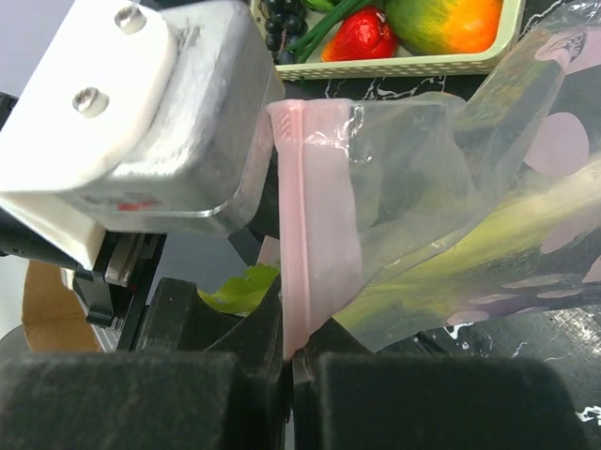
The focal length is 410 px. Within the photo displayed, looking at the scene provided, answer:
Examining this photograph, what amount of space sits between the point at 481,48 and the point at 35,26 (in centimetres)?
59.4

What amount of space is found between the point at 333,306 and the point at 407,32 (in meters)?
0.319

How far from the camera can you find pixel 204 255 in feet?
2.028

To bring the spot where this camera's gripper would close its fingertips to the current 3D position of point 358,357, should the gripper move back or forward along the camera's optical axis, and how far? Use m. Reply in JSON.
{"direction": "back", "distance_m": 0.114}

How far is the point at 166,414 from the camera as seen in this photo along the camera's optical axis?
0.101ft

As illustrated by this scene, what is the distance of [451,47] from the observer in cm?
32.5

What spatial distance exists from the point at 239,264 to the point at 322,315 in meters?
0.481

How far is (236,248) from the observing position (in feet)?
1.879

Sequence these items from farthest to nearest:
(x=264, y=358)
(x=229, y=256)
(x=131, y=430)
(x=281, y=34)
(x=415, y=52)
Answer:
(x=229, y=256) > (x=281, y=34) > (x=415, y=52) > (x=264, y=358) > (x=131, y=430)

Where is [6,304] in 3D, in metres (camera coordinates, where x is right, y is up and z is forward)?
(-0.640, -0.172, 0.865)

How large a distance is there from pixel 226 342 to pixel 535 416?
6.4cm

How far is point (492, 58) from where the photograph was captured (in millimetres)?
287

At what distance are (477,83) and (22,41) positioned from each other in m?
0.608

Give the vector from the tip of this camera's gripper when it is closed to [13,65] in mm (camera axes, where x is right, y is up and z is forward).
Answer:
(-416, 255, 437)

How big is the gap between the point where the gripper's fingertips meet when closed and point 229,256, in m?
0.444

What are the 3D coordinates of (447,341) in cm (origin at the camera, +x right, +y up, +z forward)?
(14.3, -11.4, 39.7)

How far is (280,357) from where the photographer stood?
7.8 centimetres

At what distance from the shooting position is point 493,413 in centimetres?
3.1

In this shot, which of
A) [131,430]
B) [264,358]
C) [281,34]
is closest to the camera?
[131,430]

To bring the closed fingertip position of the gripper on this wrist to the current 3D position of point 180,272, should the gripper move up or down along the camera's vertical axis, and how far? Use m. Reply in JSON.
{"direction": "down", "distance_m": 0.057}

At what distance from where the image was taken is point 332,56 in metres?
0.395

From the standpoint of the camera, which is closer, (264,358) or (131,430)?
(131,430)

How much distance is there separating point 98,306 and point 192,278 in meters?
0.486

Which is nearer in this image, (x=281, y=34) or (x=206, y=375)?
(x=206, y=375)

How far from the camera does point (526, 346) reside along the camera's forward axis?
354 millimetres

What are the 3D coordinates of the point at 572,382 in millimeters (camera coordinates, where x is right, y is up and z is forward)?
(225, -131, 334)

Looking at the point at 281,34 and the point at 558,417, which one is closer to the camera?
the point at 558,417
